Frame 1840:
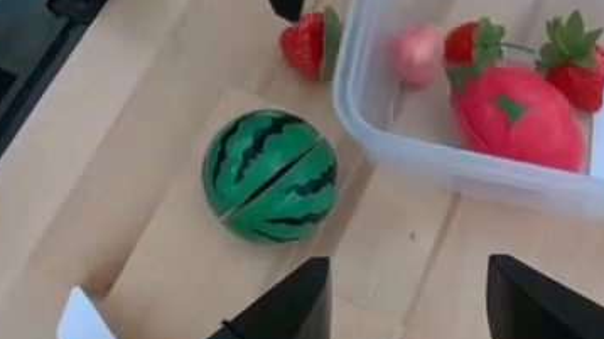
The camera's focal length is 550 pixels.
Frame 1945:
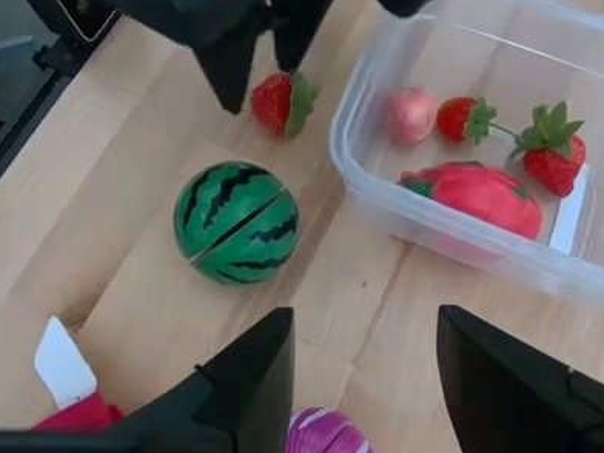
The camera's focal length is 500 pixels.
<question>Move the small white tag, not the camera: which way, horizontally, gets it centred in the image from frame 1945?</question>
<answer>Right.</answer>
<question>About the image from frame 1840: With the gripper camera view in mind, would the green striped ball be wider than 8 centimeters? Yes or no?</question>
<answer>No.</answer>
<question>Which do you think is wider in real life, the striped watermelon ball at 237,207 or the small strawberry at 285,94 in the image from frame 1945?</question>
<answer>The striped watermelon ball.</answer>
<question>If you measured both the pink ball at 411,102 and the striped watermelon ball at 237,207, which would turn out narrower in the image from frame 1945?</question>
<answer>The pink ball.</answer>
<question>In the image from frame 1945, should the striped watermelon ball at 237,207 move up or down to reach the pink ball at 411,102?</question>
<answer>Up.</answer>
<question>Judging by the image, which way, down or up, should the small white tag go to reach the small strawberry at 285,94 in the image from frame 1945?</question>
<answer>Up.</answer>
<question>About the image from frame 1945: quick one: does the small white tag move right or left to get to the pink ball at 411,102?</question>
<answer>Right.</answer>
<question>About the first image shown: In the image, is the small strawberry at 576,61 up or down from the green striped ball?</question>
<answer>Up.</answer>
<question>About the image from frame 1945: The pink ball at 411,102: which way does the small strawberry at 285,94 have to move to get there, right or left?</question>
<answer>Right.</answer>
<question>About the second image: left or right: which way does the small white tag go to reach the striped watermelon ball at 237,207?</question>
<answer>Right.</answer>
